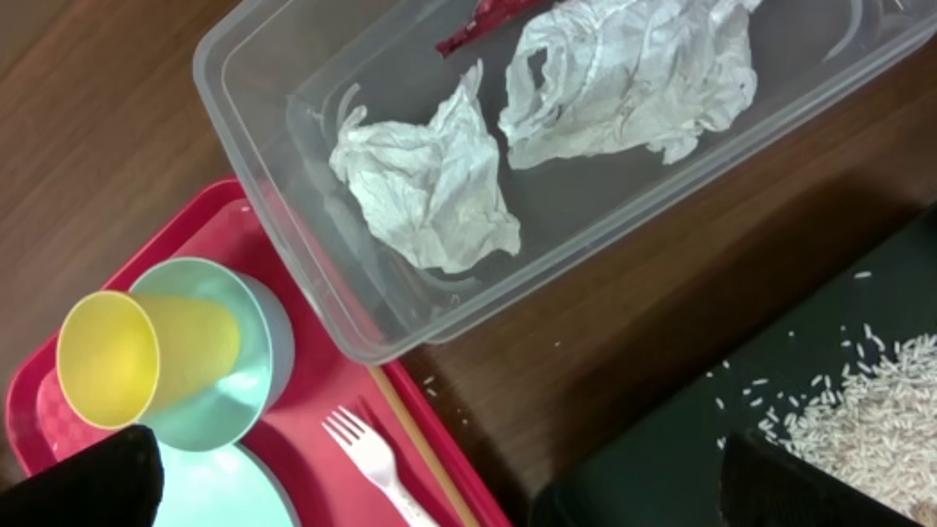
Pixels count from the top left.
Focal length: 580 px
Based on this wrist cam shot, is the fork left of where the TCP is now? Yes
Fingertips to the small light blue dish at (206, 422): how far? 32.7 cm
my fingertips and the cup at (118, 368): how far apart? 32.1 cm
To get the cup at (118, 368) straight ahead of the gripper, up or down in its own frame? Down
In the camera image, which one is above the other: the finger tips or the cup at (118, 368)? The cup at (118, 368)
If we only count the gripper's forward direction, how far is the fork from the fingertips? 20.3 cm
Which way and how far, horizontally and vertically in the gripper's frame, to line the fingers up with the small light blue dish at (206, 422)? Left by 15.1 cm, then down by 19.0 cm
